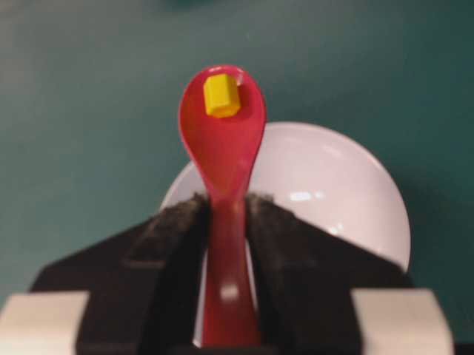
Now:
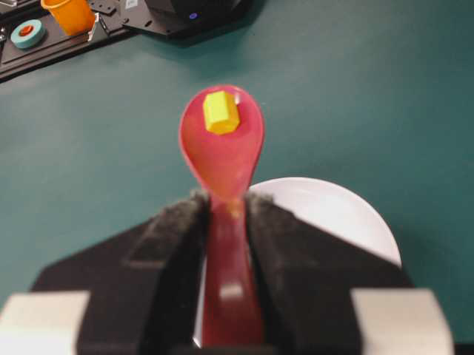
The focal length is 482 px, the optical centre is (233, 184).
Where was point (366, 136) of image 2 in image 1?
[367, 73]
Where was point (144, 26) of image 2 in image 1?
out of view
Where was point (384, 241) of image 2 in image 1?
[389, 199]
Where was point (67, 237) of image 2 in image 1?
[30, 191]
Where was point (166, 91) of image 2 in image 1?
[137, 21]
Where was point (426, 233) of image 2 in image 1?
[433, 185]
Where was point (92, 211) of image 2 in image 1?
[57, 162]
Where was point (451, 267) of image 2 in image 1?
[461, 224]
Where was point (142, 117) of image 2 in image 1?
[110, 52]
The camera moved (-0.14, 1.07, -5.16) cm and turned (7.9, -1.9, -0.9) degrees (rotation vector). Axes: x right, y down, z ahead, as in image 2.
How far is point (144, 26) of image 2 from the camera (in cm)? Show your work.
Same point in image 1: out of view, so can't triangulate
Depth ≈ 61.8 cm
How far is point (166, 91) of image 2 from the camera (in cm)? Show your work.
Same point in image 1: (137, 21)
Lens distortion: small
Corrected for the turn = (137, 21) rotated by (-7.9, 1.9, 0.9) degrees = (159, 92)
Parallax in x = 159 - 166 = -7 px, too small to triangulate
Depth ≈ 56.7 cm
